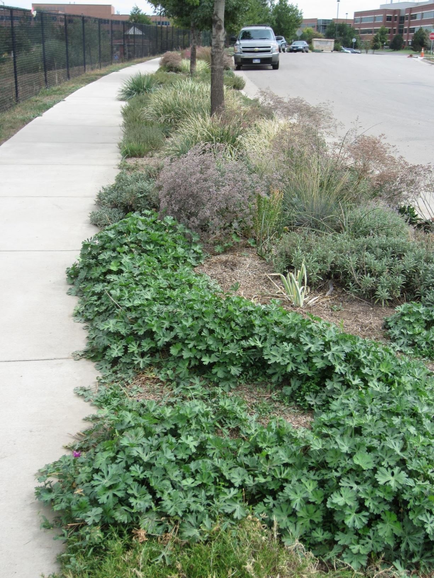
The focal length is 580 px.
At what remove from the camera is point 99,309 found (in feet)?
14.2

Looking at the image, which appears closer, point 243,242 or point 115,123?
point 243,242

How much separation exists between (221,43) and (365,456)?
8.58 m

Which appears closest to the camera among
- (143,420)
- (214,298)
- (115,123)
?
(143,420)

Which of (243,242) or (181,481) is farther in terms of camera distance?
(243,242)

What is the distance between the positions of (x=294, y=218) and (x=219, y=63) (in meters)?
4.71

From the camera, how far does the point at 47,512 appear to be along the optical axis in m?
2.67

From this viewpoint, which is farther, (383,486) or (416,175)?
(416,175)

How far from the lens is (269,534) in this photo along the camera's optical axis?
8.12 ft

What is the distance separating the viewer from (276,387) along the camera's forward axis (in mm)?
3609

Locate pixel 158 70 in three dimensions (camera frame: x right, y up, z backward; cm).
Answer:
(-233, 877, -2338)

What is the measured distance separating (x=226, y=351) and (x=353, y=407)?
91 cm

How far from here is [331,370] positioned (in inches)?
137

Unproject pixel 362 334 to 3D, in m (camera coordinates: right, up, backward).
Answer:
(1.04, -0.33, -4.17)

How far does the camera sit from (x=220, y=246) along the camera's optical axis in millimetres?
5586

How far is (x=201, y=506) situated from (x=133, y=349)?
143 centimetres

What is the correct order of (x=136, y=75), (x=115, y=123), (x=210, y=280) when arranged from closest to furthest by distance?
(x=210, y=280) → (x=115, y=123) → (x=136, y=75)

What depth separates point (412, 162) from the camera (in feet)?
32.5

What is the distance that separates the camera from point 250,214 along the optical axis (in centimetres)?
578

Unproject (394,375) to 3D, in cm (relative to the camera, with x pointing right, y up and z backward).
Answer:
(101, -50, -334)

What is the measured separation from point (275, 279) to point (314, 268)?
0.35 meters

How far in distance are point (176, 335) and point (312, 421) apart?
3.73ft

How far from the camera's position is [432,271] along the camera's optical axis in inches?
183
